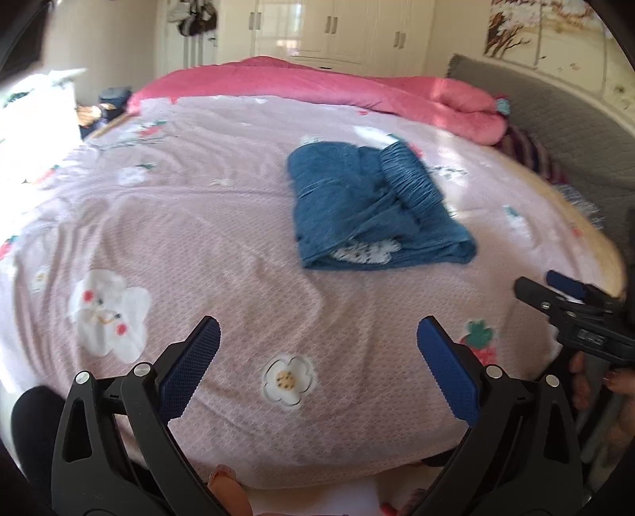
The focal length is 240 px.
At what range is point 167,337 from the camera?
138 mm

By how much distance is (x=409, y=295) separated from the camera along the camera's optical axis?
0.603 ft

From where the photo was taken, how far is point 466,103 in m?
0.849

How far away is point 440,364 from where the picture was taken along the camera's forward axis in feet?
0.273

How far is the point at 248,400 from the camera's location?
0.124m

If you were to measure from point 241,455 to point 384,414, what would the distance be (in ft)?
0.311

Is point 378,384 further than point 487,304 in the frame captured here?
No

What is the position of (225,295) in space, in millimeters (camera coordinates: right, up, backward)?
(-67, -31, -167)

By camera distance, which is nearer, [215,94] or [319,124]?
[319,124]

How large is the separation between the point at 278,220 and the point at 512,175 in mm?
645

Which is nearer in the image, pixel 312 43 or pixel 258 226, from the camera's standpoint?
pixel 258 226

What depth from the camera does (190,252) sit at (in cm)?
19.2

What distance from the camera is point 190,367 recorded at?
7.6cm

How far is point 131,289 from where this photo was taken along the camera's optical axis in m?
0.155

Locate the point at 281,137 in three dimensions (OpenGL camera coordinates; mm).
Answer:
(-64, 209, -404)

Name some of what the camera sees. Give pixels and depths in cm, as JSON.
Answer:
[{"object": "blue denim pants", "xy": [373, 206], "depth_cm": 17.2}, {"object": "rolled pink quilt", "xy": [397, 93], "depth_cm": 67.4}, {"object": "pink strawberry-print bedsheet", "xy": [222, 238], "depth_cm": 20.7}]

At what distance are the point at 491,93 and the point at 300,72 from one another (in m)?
1.564

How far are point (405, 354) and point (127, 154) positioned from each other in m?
0.518
